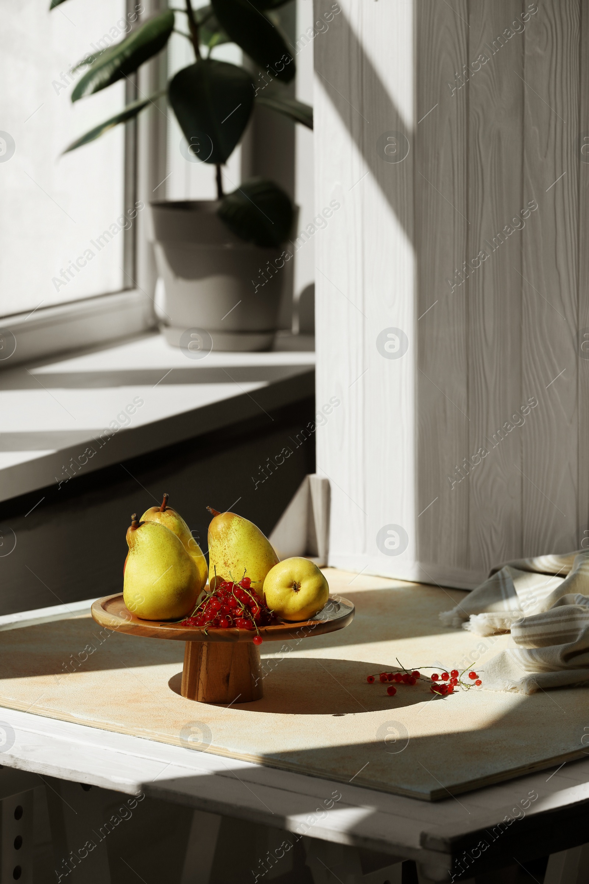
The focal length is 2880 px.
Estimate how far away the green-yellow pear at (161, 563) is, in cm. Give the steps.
Edge pixels: (153, 521), (153, 620)
True size ~ 9.5 cm
Apparent size = 620 - 521 = 99 px
Distance from the camera = focal length * true size / apparent size = 2880 * 9.5 / 99 = 276.4 cm
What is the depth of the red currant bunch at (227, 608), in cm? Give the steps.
Edge pixels: (181, 621), (272, 620)
True size ~ 8.7 cm
Apparent size = sqrt((272 - 181)**2 + (621 - 620)**2) = 91 px
Distance from the camera = focal length * true size / apparent size = 2880 * 8.7 / 91 = 275.3 cm
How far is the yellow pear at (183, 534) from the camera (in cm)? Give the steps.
Edge pixels: (146, 510), (207, 579)
True size ~ 9.1 cm
Apparent size = sqrt((207 - 146)**2 + (579 - 510)**2) = 92 px
Distance from the camera = focal length * true size / apparent size = 2880 * 9.1 / 92 = 284.9 cm
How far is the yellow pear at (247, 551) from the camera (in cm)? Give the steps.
Edge pixels: (208, 507), (261, 596)
True size ~ 10.1 cm
Apparent size = sqrt((261 - 208)**2 + (596 - 507)**2) = 104 px
Distance from the camera = focal length * true size / apparent size = 2880 * 10.1 / 104 = 279.7 cm
